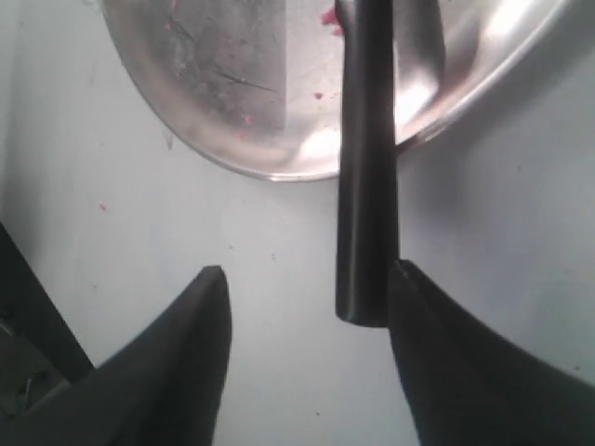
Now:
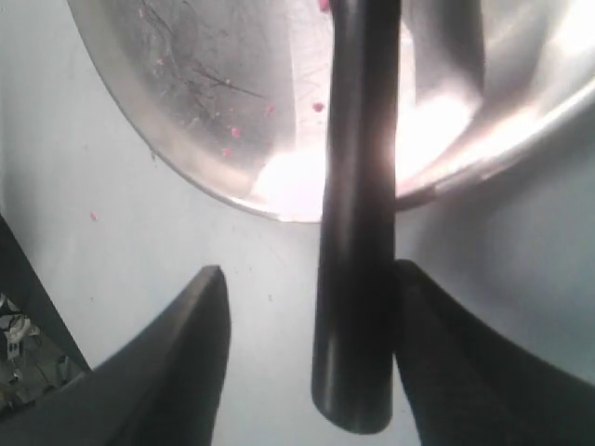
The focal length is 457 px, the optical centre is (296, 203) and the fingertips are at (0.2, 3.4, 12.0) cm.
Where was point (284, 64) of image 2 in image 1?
[292, 65]
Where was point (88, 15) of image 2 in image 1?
[122, 27]
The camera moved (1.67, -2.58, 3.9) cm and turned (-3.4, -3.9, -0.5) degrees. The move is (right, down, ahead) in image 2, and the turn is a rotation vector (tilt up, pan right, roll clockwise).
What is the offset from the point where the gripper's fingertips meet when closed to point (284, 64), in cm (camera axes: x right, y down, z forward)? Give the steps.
Match in image 1: (292, 65)
Lens distortion: small
Without the rotation = (292, 65) rotated by (3.4, 3.9, 0.5) degrees = (325, 35)
Shift in x = 325 - 284 = 41 px
Pixels from centre = 325 - 296 = 29 px
Depth = (focal length · move right - pixels from centre · move ahead) / shift = (457 · 1.67 - 29 · 3.9) / 41 = (763.19 - 113.1) / 41 = 650.09 / 41 = 15.9 cm
Right of the camera = (x - centre x) · depth / focal length = (284 - 296) · 15.9 / 457 = -0.4 cm
Down from the camera = (y - centre y) · depth / focal length = (64 - 203) · 15.9 / 457 = -4.8 cm
Offset = (right, down, depth) - fingertips = (-0.4, -4.8, 15.9) - (0.2, 3.4, 12.0) = (-0.6, -8.2, 3.9) cm
If I closed now, would that point be between the fingertips? no
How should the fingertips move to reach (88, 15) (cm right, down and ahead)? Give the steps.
Match in image 1: (122, 27)
Lens distortion: small
Without the rotation = (122, 27) rotated by (3.4, 3.9, 0.5) degrees = (155, -2)
Shift in x = 155 - 88 = 67 px
Pixels from centre = 155 - 296 = -141 px
Depth = (focal length · move right - pixels from centre · move ahead) / shift = (457 · 1.67 - (-141) · 3.9) / 67 = (763.19 - (-549.9)) / 67 = 1313.09 / 67 = 19.6 cm
Right of the camera = (x - centre x) · depth / focal length = (88 - 296) · 19.6 / 457 = -8.9 cm
Down from the camera = (y - centre y) · depth / focal length = (15 - 203) · 19.6 / 457 = -8.1 cm
Offset = (right, down, depth) - fingertips = (-8.9, -8.1, 19.6) - (0.2, 3.4, 12.0) = (-9.1, -11.5, 7.6) cm
If I closed now, would that point be between the fingertips? no
